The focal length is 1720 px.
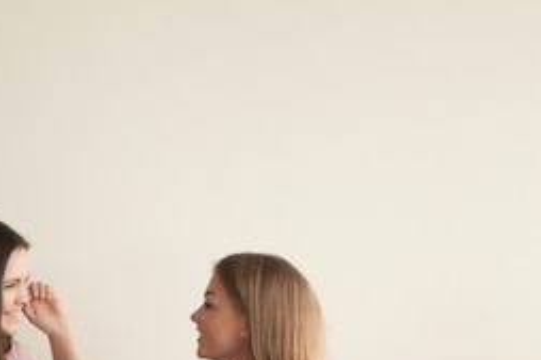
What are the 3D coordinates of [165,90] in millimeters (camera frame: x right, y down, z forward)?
(-259, -219, 4225)

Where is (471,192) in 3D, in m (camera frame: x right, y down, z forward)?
(0.48, 0.03, 4.13)

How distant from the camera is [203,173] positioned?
419 cm

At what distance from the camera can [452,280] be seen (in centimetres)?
411

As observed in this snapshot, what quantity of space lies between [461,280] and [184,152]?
2.43ft

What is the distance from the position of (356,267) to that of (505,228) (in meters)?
0.37

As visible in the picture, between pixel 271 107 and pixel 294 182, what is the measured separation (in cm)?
19

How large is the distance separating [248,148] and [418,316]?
58 centimetres

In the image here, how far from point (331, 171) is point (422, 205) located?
0.24 metres

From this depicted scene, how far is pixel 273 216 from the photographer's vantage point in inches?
164

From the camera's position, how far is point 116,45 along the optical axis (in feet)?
13.9

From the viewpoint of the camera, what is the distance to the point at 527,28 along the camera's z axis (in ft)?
13.7

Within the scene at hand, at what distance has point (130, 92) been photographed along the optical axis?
13.9ft

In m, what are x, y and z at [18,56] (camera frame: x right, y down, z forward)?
(-0.63, -0.31, 4.28)

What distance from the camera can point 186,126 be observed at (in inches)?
166

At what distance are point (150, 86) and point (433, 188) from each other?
0.74 metres

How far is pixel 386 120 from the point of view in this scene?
4171 mm

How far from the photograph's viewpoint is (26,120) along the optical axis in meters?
4.26
